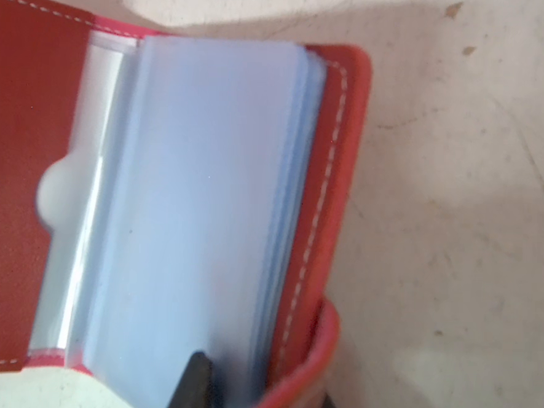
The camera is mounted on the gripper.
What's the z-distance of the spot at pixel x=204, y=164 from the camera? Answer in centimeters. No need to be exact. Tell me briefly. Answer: 10 centimeters, roughly.
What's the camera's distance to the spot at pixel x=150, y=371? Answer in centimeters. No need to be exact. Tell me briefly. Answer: 11 centimeters from the camera.
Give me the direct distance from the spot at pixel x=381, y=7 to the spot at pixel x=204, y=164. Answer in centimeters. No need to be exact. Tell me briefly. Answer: Roughly 6 centimeters.
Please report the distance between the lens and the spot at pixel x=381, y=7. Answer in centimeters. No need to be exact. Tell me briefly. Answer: It's 10 centimeters away.
